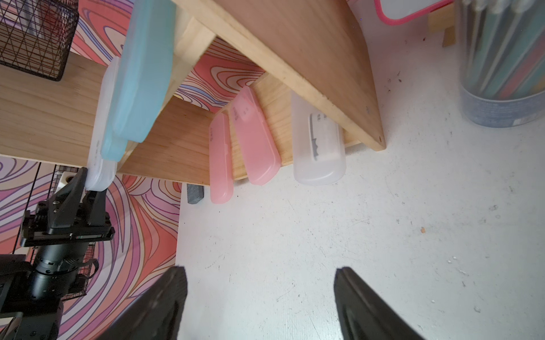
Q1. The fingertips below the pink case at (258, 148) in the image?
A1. yes

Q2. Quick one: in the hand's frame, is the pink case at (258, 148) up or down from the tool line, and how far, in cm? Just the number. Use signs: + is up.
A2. -4.0

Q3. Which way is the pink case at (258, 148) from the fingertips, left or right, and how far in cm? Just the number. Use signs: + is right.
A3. -1.2

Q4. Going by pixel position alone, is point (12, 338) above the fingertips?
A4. no

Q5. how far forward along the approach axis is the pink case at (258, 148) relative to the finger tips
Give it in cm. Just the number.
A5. 28.0

